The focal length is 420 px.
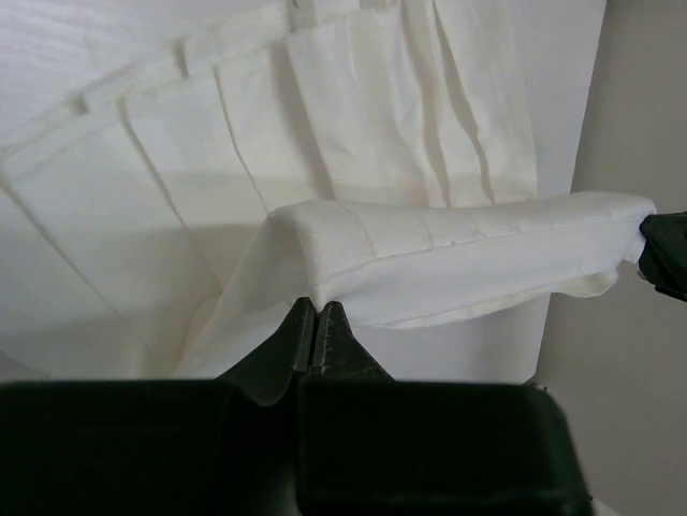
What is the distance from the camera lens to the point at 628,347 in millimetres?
674

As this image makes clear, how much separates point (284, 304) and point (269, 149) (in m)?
0.122

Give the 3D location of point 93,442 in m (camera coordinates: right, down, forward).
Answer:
(-0.018, 0.013, 0.031)

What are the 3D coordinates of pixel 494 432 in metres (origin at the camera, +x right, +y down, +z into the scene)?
(0.012, 0.013, 0.031)

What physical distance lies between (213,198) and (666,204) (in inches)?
26.73

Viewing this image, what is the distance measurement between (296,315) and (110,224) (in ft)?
0.410

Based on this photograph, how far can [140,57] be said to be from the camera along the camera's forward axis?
7.53 inches

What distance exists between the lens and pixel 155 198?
210 millimetres

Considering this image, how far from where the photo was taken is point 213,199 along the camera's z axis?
0.759 feet

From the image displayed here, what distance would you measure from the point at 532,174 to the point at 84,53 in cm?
46.9

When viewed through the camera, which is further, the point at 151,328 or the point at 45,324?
the point at 151,328

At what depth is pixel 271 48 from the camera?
0.235 m

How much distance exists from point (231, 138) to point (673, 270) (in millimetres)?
354

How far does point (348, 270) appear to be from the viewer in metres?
0.150

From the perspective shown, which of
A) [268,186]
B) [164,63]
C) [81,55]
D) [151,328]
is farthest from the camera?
[268,186]

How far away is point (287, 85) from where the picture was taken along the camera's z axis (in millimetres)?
248

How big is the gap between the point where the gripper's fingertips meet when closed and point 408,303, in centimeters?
5.0

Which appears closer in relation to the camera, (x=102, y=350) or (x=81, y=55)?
(x=81, y=55)

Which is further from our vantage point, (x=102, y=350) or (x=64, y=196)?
(x=102, y=350)

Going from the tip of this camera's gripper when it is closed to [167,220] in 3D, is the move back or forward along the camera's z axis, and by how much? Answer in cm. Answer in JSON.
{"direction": "forward", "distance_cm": 6.7}

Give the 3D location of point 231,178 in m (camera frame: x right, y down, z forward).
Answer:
(-0.058, -0.047, 0.237)

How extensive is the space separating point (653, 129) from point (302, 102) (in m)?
0.616

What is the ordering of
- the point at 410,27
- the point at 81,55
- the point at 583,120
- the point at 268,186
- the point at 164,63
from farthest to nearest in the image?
the point at 583,120, the point at 410,27, the point at 268,186, the point at 164,63, the point at 81,55

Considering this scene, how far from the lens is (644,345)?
2.155 feet

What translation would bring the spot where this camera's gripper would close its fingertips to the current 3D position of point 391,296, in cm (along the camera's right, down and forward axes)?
(2.8, -0.3, 2.3)

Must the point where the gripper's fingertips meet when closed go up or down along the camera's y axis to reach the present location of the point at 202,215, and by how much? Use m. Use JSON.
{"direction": "up", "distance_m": 0.042}

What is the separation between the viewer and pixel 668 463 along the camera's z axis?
2.116 ft
